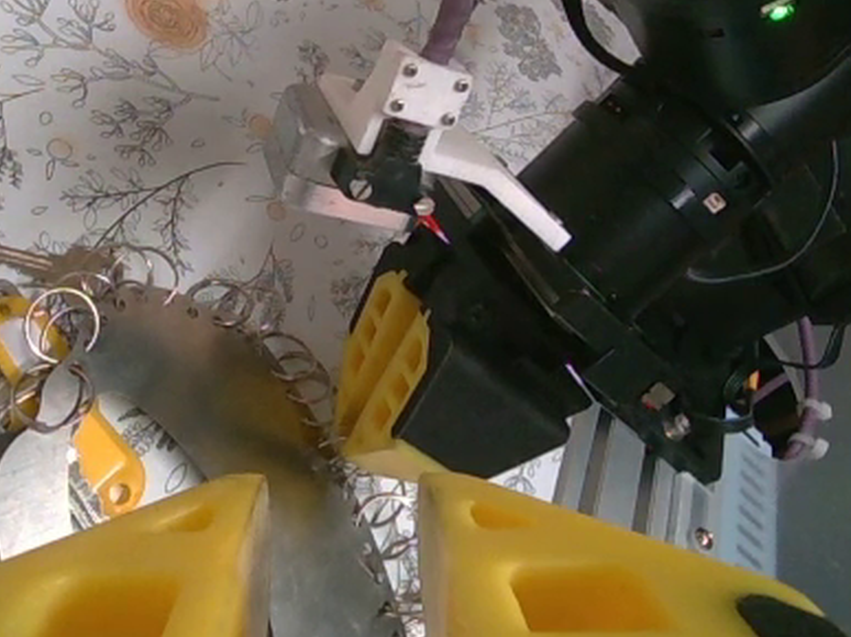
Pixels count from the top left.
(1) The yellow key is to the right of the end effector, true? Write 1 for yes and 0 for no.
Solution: 0
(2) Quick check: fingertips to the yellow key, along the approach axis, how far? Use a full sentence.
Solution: The approach-axis offset between the TCP and the yellow key is 12.5 cm.
